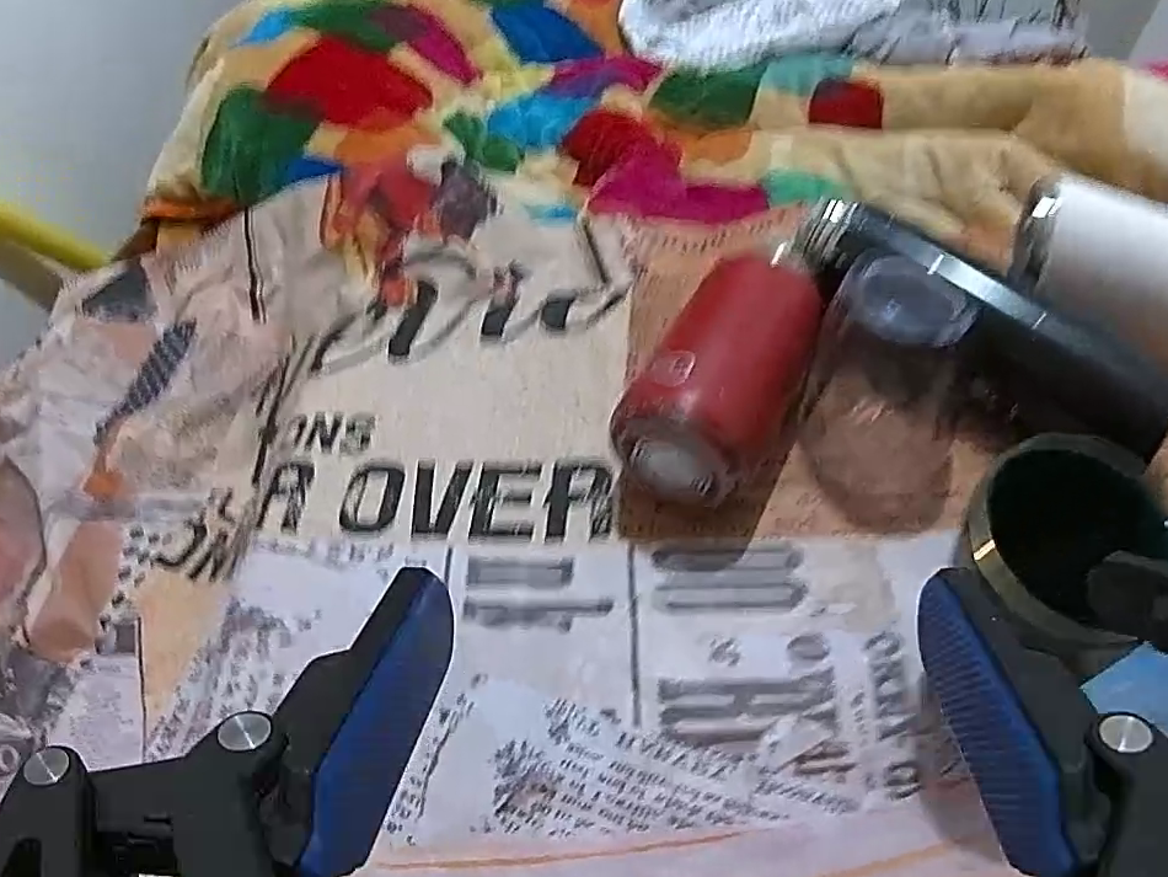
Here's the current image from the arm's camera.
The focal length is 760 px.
<question>Wider than 40 mm? I mean the red bottle.</question>
<answer>Yes.</answer>
<question>Depth comparison between the red bottle and the colourful blanket located at column 441, row 105: which is farther?</question>
<answer>The colourful blanket.</answer>
